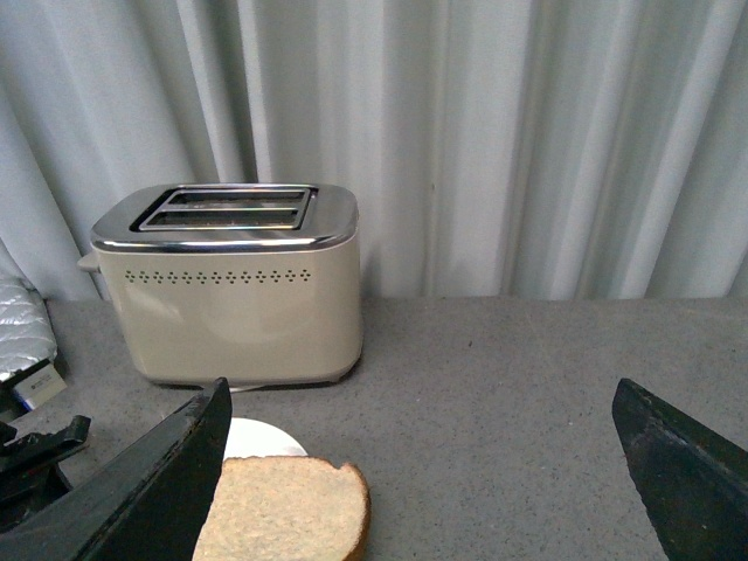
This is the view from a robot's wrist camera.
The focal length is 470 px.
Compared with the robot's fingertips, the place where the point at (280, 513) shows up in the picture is lower.
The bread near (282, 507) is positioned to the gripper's left.
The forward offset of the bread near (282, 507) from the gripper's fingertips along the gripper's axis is 14.6 cm.
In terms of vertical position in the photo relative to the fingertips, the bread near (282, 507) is further down.
